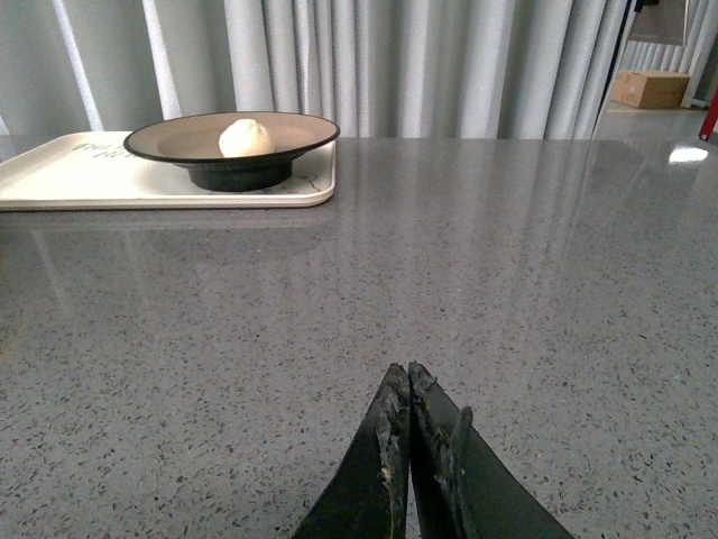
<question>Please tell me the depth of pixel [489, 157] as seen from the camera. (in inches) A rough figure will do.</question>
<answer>24in</answer>
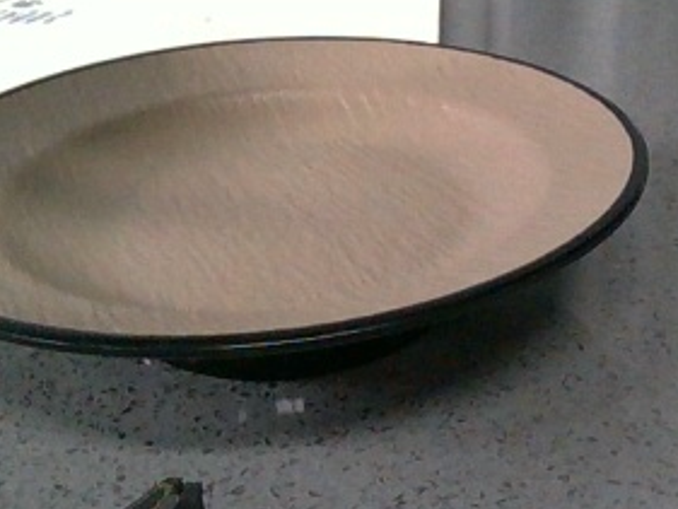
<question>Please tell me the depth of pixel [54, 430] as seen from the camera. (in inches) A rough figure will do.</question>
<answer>10in</answer>
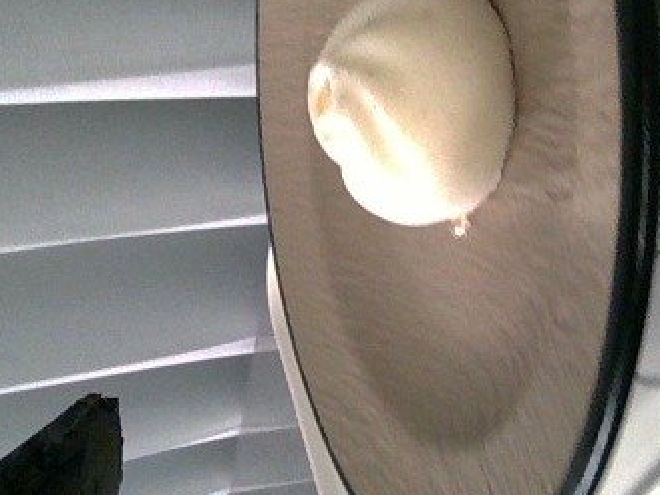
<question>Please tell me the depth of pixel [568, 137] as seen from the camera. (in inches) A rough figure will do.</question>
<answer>6in</answer>
